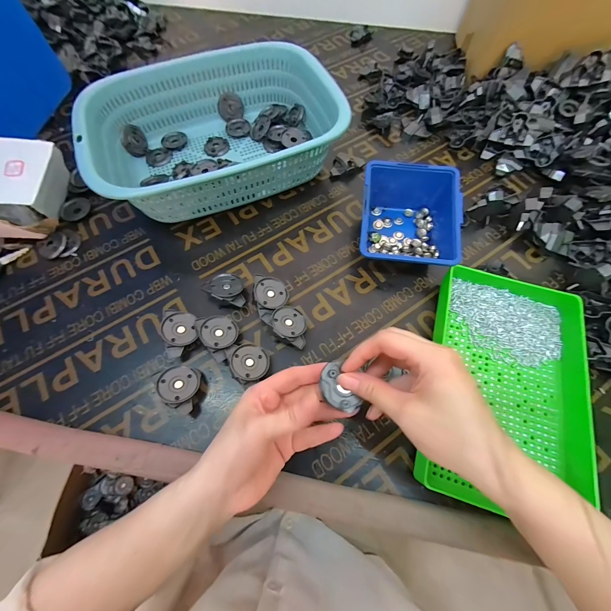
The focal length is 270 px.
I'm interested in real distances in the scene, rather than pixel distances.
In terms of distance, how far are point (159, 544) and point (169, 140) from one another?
1.757 feet

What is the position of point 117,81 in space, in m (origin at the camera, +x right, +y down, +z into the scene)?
(-0.268, -0.319, 0.387)

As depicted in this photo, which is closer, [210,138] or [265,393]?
[265,393]

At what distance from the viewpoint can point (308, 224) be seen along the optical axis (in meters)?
0.405

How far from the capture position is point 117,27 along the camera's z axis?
587 millimetres

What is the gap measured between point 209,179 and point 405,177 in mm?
314

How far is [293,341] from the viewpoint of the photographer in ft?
1.043

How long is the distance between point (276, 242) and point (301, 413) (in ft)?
0.849

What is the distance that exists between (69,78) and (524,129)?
0.812 metres

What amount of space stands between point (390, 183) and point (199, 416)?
0.437 metres

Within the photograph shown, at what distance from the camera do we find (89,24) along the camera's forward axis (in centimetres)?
54.9

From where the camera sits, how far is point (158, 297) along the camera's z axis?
1.173 feet

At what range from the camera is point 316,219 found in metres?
0.408

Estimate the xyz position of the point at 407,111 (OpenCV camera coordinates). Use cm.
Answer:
(19.0, -36.1, 50.4)

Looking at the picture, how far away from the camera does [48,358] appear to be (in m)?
0.330

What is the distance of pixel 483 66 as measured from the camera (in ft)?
1.642

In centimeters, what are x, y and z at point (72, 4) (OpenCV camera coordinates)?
(-46.2, -59.6, 53.8)

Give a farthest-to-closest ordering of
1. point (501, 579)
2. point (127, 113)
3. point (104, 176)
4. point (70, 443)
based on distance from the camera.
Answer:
point (501, 579) → point (127, 113) → point (104, 176) → point (70, 443)

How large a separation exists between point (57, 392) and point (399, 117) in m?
0.663

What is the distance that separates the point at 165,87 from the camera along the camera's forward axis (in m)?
0.421

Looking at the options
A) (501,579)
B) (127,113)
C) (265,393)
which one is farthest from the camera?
(501,579)

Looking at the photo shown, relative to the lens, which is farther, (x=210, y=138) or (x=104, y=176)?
(x=210, y=138)

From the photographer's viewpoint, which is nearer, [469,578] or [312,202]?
[312,202]
